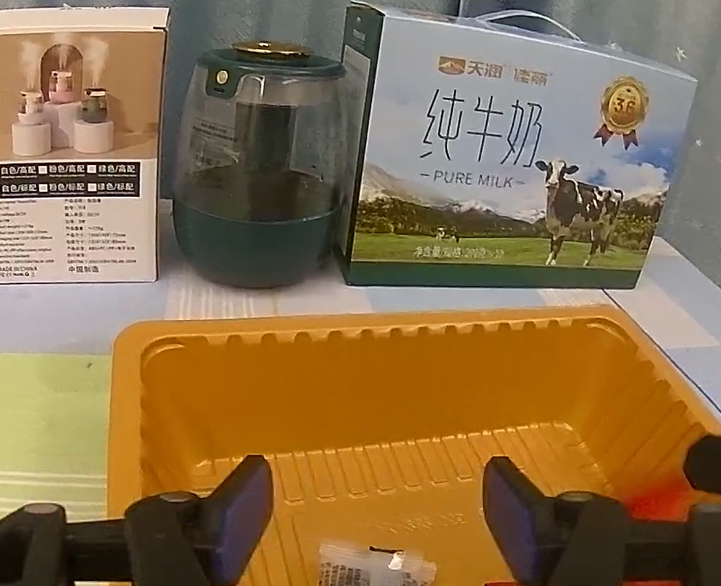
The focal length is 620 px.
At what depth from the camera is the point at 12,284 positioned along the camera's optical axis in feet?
1.32

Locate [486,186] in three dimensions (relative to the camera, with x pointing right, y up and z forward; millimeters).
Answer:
(94, 80, 455)

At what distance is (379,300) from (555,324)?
0.17 m

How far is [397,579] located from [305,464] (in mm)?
88

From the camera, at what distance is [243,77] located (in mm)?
371

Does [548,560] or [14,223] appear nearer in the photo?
[548,560]

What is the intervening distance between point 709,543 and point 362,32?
1.342ft

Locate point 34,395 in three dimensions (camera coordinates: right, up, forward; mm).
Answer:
(-184, -56, 312)

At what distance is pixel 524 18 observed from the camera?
461mm

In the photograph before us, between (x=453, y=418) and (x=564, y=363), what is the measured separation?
0.231 ft

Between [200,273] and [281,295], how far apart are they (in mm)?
64

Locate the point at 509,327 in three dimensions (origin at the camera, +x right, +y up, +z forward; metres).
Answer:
(0.077, -0.017, 0.313)

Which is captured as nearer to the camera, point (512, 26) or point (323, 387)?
point (323, 387)

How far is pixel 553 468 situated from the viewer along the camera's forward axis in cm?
31.8

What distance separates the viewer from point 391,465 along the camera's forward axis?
30.5 cm

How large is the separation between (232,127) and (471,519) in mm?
276

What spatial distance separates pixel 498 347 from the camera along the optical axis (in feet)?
1.03

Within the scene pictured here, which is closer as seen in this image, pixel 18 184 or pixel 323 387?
pixel 323 387

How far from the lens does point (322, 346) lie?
0.939ft

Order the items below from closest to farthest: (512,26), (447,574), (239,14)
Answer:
(447,574)
(512,26)
(239,14)

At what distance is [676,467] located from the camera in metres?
0.27

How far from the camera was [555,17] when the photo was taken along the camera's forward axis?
1.853ft

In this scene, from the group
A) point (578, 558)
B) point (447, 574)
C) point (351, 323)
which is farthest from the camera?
point (351, 323)
